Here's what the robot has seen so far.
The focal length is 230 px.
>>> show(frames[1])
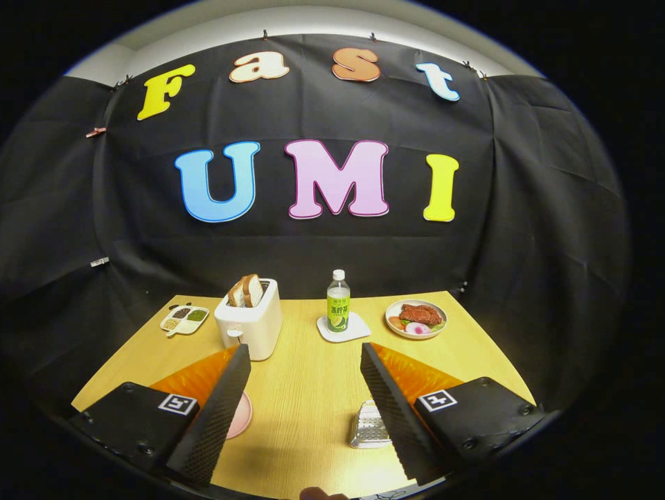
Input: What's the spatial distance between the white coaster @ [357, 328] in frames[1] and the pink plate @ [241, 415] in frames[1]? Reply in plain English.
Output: My estimate is 42.3 cm.
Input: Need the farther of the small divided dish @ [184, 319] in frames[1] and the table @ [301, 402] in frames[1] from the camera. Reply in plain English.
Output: The small divided dish, it's more distant.
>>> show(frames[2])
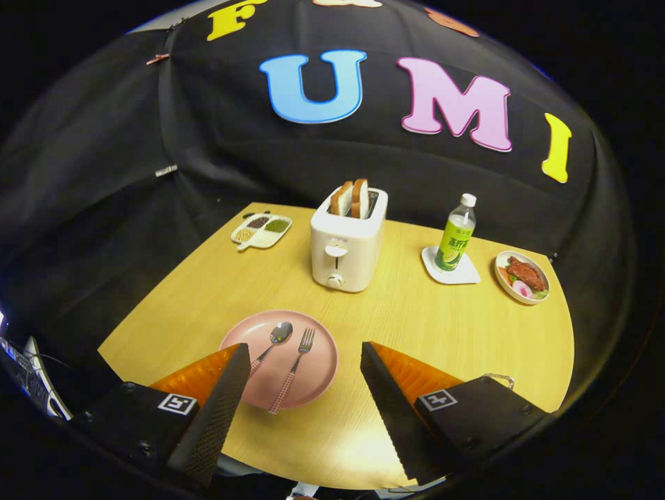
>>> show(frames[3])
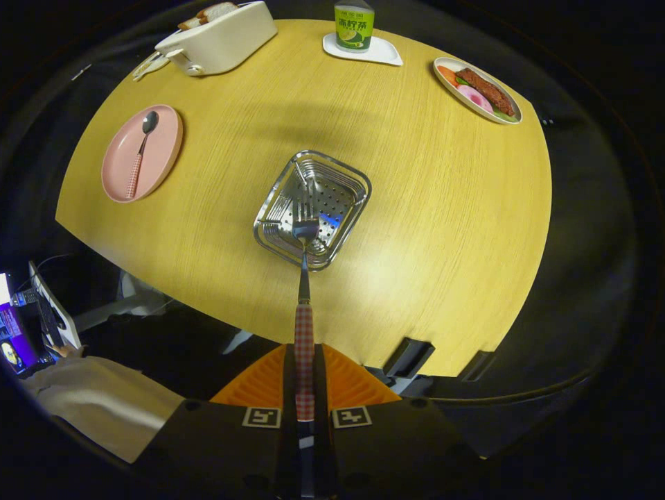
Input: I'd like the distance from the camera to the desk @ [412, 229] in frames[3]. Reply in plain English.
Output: 28.4 cm or so.
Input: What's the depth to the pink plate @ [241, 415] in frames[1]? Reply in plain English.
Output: 30.6 cm or so.
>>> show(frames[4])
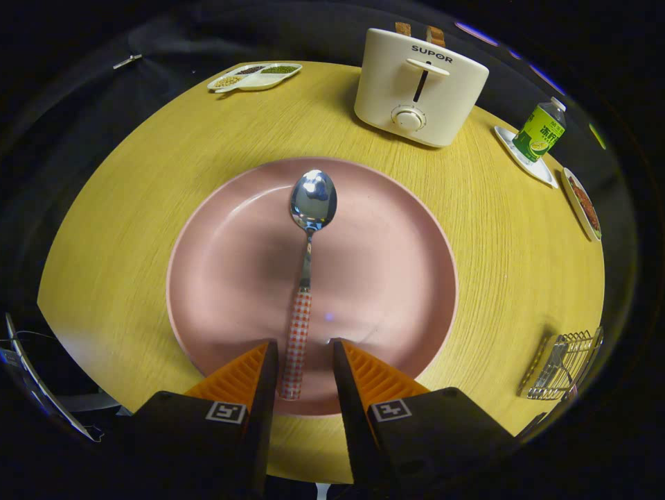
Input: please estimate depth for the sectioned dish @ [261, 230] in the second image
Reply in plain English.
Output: It's about 66.5 cm away.
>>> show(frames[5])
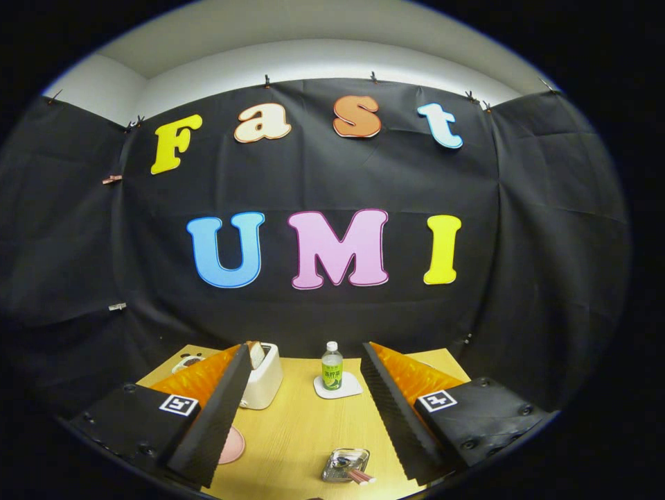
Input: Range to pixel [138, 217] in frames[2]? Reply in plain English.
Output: That's 66.9 cm.
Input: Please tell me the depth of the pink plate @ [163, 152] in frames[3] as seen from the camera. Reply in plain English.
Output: Close to 25.9 cm.
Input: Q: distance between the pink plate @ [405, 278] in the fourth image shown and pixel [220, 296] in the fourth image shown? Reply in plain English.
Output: Around 13.7 cm, point to point.
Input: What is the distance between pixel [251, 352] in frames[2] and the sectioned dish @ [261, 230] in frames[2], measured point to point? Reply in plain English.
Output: Around 43.4 cm, point to point.
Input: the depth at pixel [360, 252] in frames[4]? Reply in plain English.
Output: Around 17.0 cm.
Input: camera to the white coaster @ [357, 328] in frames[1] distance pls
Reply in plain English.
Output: That's 62.9 cm.
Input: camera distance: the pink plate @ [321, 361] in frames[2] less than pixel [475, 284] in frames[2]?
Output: yep
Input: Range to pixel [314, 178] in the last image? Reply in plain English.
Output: Maybe 81.2 cm.
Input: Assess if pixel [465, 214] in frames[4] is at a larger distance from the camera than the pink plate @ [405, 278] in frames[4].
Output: yep
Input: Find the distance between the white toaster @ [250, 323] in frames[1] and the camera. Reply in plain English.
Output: It's about 45.6 cm away.
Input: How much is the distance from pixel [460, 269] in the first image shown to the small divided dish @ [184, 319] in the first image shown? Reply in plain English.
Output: roughly 115.3 cm
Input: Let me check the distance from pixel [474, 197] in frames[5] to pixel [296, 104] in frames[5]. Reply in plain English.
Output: They're about 90.1 cm apart.
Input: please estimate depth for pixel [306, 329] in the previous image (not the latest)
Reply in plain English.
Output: Estimated at 14.3 cm.
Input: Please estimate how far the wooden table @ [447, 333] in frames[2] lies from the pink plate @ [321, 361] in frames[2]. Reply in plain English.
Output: It comes to 24.5 cm.
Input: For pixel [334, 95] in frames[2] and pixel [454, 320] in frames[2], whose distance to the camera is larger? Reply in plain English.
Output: I'd go with pixel [334, 95] in frames[2].
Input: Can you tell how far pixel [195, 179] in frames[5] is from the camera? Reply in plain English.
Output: Roughly 80.4 cm.
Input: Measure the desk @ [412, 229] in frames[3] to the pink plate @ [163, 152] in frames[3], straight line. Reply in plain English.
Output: Roughly 40.3 cm in a straight line.
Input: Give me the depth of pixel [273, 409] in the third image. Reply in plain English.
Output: Roughly 6.1 cm.
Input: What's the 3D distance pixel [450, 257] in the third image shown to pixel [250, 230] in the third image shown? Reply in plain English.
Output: Estimated: 27.7 cm.
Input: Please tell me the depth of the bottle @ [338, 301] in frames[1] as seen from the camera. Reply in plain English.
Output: Close to 57.6 cm.
